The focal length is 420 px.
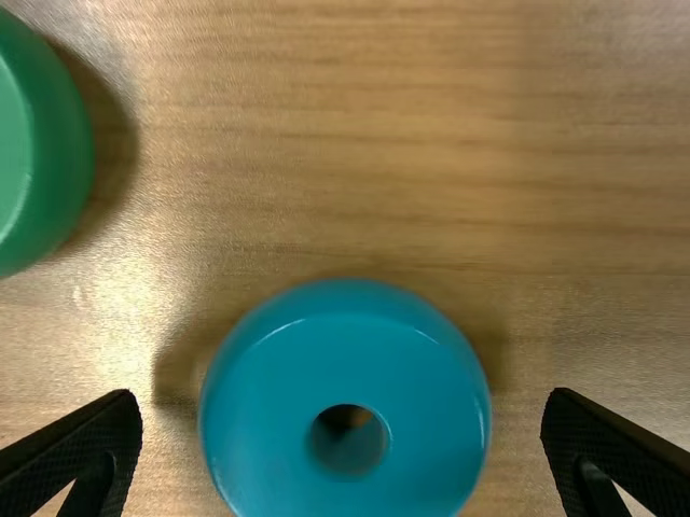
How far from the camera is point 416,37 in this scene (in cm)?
8.9

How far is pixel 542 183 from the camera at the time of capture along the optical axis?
3.72 inches

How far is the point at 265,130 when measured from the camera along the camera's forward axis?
0.304ft

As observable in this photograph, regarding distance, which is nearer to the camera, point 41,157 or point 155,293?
point 41,157

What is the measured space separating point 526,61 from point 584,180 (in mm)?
30

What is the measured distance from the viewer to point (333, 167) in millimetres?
94

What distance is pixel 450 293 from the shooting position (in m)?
0.10

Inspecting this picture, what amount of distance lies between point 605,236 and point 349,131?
0.210ft

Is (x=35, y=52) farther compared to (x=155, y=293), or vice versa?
(x=155, y=293)

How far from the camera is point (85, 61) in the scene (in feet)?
0.30

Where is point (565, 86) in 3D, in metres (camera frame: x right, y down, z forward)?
(0.050, -0.038, 0.091)

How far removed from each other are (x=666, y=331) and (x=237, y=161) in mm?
110

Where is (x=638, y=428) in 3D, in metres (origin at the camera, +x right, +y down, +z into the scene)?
(0.051, 0.029, 0.070)

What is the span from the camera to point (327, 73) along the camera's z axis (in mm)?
91

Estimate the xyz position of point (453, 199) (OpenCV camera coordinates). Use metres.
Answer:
(0.026, -0.014, 0.095)

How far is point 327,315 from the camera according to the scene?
0.261 feet

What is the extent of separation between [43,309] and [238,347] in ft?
0.18

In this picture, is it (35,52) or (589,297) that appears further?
(589,297)

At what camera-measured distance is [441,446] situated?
0.274 feet

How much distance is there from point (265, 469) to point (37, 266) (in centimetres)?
7.1
